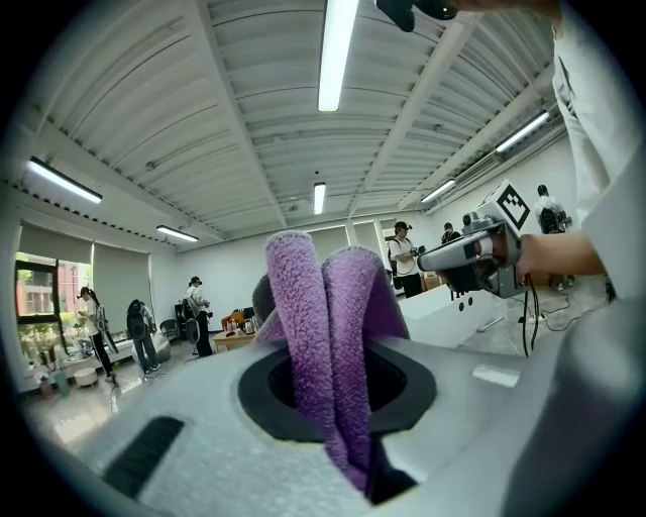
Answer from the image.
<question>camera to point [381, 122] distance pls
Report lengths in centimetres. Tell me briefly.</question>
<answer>The distance between the lens and point [381, 122] is 157.4 cm.</answer>
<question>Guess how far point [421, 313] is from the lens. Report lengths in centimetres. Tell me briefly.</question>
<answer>Measured from the camera, point [421, 313] is 141.8 cm away.</answer>
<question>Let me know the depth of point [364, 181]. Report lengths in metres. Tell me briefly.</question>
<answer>Point [364, 181] has a depth from the camera of 2.979 m.</answer>
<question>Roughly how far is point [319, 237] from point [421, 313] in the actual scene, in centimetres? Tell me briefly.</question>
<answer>From point [319, 237] to point [421, 313] it is 366.6 cm.</answer>
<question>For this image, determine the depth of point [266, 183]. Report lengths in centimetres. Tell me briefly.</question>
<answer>The camera is separated from point [266, 183] by 223.8 cm.</answer>
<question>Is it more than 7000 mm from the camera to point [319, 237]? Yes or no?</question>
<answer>no</answer>
